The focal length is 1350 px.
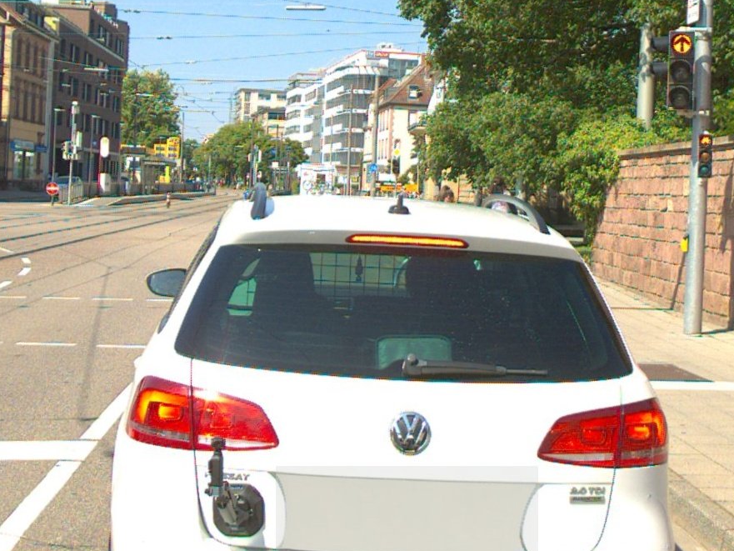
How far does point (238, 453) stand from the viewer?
11.9 feet

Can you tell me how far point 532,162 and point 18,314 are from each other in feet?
84.0

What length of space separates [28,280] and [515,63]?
12772 mm

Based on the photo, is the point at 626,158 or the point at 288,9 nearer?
the point at 626,158

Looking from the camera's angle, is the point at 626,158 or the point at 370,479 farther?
the point at 626,158

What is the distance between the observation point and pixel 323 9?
57337 millimetres

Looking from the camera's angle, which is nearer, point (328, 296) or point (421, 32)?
point (328, 296)

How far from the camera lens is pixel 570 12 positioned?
26.4 metres

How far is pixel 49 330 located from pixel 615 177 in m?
11.1

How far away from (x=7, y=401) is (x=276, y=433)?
5724 mm

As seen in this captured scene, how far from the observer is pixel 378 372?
3.63 meters

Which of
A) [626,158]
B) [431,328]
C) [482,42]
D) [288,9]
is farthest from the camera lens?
[288,9]

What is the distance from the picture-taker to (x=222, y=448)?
12.1 feet

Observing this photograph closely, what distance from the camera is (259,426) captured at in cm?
362

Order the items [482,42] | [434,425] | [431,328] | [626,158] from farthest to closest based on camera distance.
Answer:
1. [482,42]
2. [626,158]
3. [431,328]
4. [434,425]

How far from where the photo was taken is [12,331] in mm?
13019

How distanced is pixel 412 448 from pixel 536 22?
23235mm

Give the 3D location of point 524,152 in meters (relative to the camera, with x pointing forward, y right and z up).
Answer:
(39.20, 4.59, 3.42)

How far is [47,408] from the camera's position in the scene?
878 cm

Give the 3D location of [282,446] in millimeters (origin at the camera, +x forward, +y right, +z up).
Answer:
(3605, -224, -430)

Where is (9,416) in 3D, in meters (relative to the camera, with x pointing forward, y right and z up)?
(8.51, -2.25, -0.84)

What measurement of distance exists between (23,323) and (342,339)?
1057 centimetres

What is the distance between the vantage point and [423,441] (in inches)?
146
